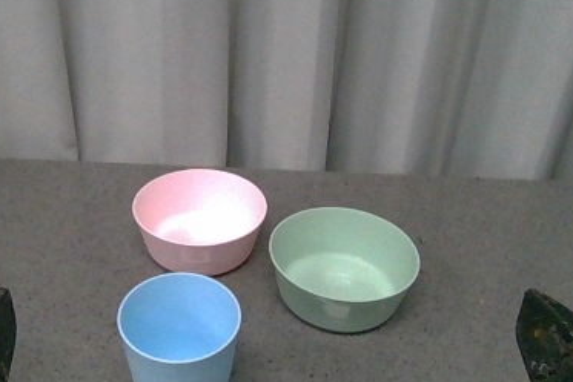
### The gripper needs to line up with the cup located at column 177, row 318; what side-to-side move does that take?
For the cup located at column 177, row 318: 27 mm left.

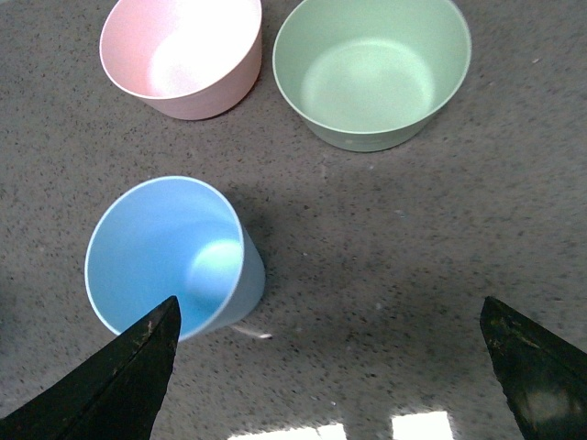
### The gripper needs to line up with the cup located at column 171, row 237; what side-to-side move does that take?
For the cup located at column 171, row 237: 79 mm left.

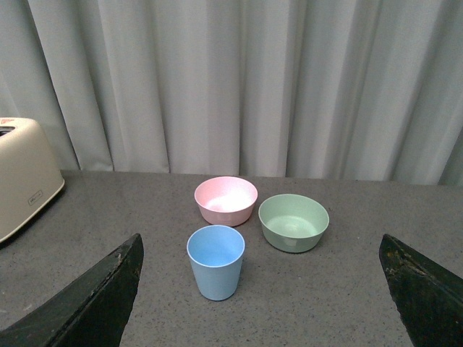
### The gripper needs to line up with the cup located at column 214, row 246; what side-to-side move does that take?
For the cup located at column 214, row 246: 35 mm left.

